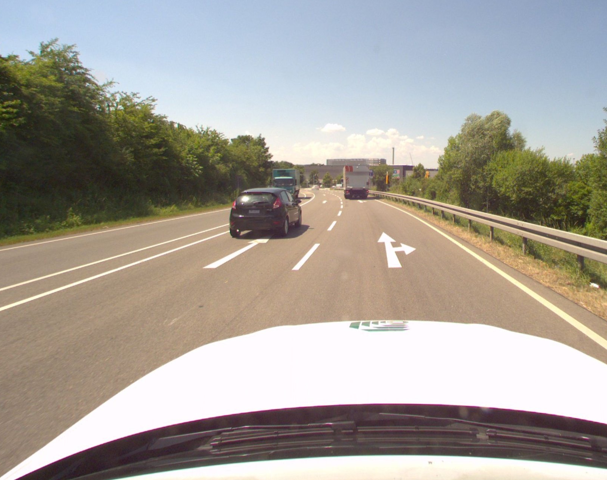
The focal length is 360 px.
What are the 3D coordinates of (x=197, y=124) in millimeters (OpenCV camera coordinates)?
(-11498, -13064, 42749)

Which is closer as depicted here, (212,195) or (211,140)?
(212,195)

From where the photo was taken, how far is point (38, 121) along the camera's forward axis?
1827 centimetres

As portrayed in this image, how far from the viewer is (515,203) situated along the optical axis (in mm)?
28815

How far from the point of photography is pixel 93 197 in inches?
818

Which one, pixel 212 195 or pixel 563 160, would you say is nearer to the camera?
pixel 563 160

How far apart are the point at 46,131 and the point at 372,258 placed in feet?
58.3

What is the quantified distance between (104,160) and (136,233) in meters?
9.04

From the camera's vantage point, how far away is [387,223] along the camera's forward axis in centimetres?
1419

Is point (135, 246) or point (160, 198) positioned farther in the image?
point (160, 198)

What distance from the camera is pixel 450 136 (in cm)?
3771

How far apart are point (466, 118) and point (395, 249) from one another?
33.6 m

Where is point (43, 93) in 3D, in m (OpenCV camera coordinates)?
(-11.61, -6.76, 18.52)

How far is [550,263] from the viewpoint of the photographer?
596 cm

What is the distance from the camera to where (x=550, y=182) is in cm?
2324

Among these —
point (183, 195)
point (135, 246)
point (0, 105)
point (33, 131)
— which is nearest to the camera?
point (135, 246)

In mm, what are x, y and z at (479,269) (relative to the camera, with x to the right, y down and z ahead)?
(3160, 546, 6151)

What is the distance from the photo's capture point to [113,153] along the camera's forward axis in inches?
864

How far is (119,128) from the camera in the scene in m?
23.9

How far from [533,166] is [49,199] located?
89.9 ft

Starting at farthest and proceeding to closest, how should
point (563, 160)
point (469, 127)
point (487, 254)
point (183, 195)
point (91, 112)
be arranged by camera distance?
point (469, 127) → point (183, 195) → point (563, 160) → point (91, 112) → point (487, 254)

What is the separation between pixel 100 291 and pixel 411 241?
669cm

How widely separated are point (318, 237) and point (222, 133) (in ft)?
118
